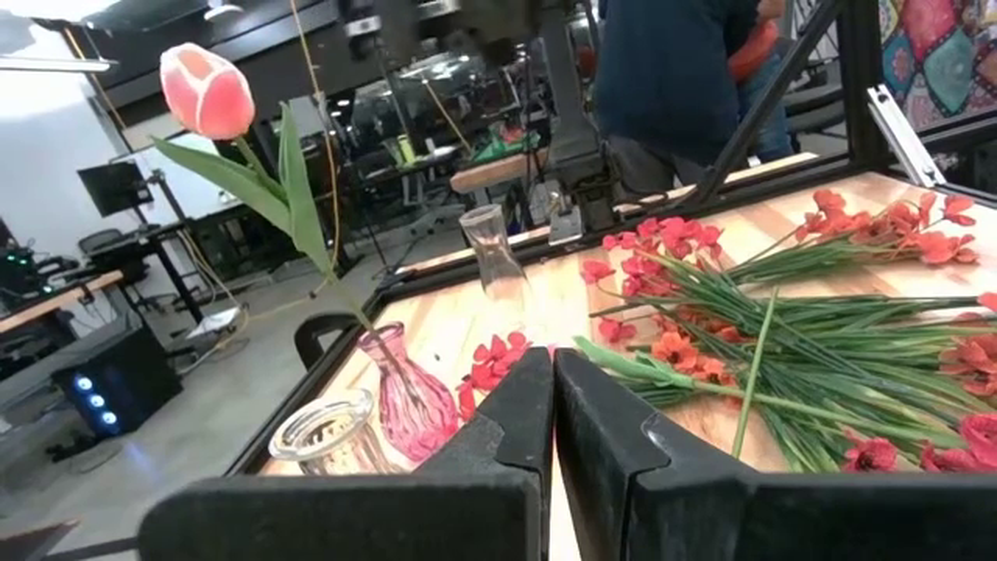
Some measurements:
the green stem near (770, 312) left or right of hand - Right
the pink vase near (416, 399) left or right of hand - Left
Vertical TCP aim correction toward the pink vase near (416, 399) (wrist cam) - Down
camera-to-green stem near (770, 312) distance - 37 cm
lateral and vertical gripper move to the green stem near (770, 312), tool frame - Right: 19 cm and down: 9 cm
